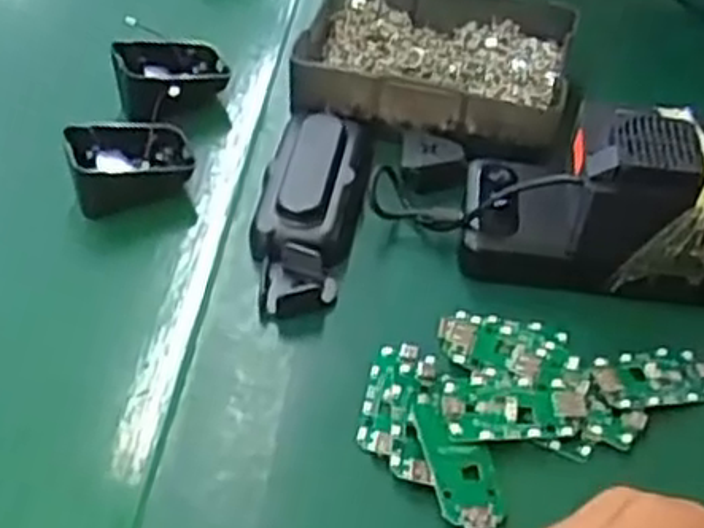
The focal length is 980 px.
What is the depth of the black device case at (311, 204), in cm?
52.9
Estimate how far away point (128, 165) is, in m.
0.531
